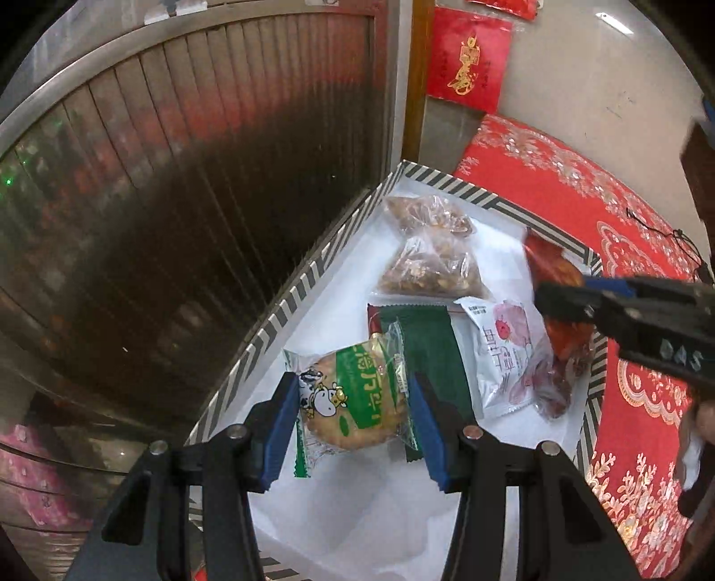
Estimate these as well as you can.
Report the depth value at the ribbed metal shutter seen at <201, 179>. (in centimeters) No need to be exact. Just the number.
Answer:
21
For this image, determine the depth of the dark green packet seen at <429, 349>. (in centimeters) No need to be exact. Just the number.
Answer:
16
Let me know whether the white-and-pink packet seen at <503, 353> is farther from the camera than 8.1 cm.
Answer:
Yes
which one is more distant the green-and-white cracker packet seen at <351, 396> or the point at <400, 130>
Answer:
point at <400, 130>
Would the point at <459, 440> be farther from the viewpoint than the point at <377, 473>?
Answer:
No
